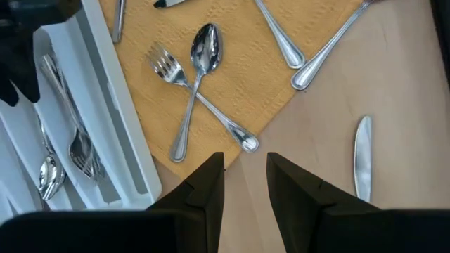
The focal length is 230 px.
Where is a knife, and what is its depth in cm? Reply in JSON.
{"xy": [362, 165], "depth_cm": 26.6}
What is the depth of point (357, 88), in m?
0.26
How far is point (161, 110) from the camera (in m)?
0.31
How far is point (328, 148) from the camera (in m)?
0.27
